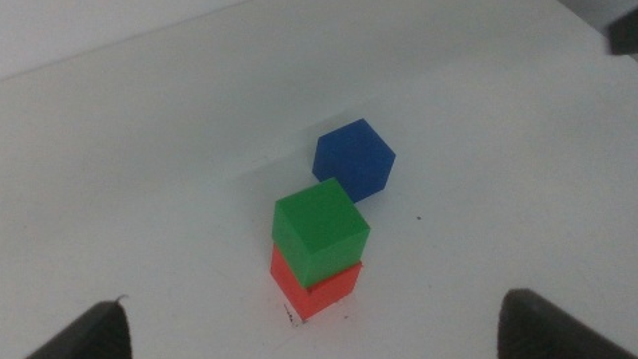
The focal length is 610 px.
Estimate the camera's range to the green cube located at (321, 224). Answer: Approx. 41.6 centimeters.
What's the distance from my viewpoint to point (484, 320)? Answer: Approx. 49.4 centimeters.
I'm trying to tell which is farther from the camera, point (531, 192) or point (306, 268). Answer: Point (531, 192).
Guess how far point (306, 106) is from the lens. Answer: Approx. 62.2 centimeters.
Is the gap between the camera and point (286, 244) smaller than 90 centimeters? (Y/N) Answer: Y.
